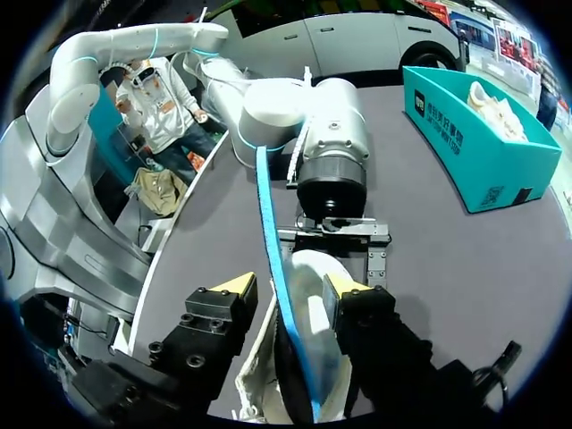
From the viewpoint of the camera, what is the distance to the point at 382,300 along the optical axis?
0.248 feet

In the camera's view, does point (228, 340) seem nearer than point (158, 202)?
Yes

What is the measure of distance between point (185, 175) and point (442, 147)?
4.674 ft

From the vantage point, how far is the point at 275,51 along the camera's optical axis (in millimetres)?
1734

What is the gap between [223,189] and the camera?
43.6 centimetres

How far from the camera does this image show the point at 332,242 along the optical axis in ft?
0.755

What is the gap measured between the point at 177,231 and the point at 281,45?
2.354 meters

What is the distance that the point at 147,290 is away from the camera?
307 mm

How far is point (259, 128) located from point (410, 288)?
306 millimetres

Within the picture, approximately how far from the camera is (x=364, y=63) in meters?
1.685

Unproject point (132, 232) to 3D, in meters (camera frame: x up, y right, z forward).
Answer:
(-0.153, -0.893, 0.791)

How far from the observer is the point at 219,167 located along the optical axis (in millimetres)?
522

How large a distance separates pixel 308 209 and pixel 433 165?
280 mm

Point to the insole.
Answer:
[268,223]

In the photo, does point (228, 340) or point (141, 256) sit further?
point (141, 256)

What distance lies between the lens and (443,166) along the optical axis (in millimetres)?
270

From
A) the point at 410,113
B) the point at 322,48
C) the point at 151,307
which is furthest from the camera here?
the point at 322,48

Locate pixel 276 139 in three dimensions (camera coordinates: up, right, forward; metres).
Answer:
(0.108, -0.023, 0.298)
